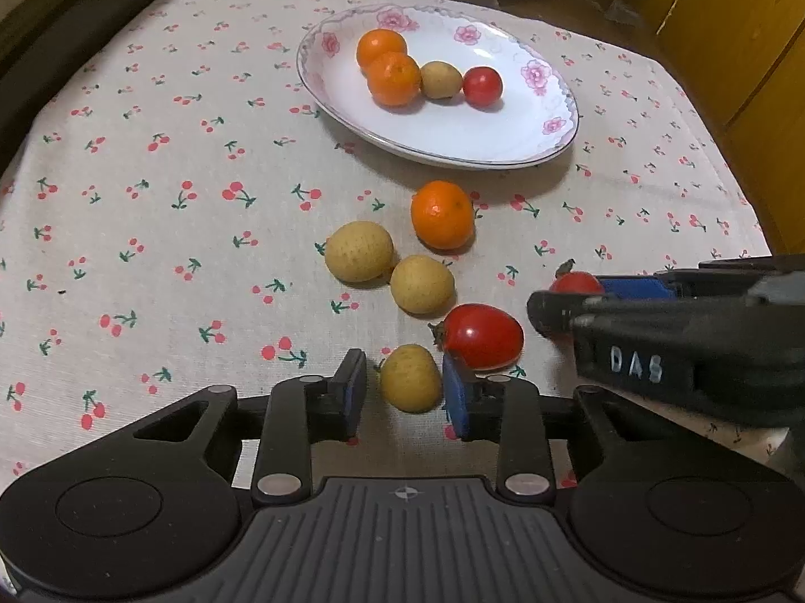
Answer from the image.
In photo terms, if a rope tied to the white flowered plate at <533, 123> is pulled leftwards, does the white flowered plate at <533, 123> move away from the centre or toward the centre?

Toward the centre.

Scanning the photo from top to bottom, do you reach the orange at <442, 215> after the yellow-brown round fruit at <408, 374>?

No.

